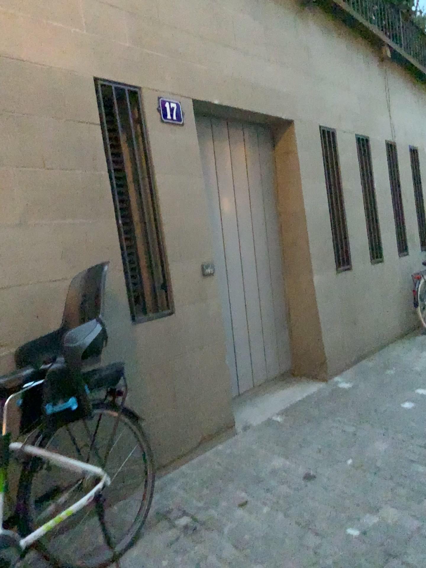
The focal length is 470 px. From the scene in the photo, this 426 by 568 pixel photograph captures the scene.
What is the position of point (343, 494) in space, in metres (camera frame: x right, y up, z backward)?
(0.69, -1.13, -2.45)

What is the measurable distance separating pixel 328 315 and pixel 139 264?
7.19 feet

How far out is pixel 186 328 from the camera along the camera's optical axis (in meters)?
3.08

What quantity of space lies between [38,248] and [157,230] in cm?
84

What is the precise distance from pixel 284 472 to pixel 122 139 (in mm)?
2210

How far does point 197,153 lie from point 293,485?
2226 millimetres

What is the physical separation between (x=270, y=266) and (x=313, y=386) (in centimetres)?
114

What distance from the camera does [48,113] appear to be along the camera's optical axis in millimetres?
2432

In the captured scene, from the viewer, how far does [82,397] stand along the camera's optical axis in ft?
6.64

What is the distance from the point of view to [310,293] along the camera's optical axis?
14.0 ft

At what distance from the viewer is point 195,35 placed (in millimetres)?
3338

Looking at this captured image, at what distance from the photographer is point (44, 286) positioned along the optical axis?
2.34m

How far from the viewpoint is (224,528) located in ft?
7.38

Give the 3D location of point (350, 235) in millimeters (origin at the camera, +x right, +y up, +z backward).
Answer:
(1452, 446, -4938)

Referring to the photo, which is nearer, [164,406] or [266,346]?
[164,406]

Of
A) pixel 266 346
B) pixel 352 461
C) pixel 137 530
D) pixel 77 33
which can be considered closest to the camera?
pixel 137 530

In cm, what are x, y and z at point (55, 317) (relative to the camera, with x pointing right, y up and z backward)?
(-79, -20, -237)

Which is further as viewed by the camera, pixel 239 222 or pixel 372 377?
pixel 372 377

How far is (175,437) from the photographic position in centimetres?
293

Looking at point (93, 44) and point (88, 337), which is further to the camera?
point (93, 44)

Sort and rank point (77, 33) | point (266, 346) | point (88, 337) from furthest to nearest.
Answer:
point (266, 346)
point (77, 33)
point (88, 337)

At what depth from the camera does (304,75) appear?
446 cm

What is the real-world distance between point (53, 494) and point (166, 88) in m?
2.45
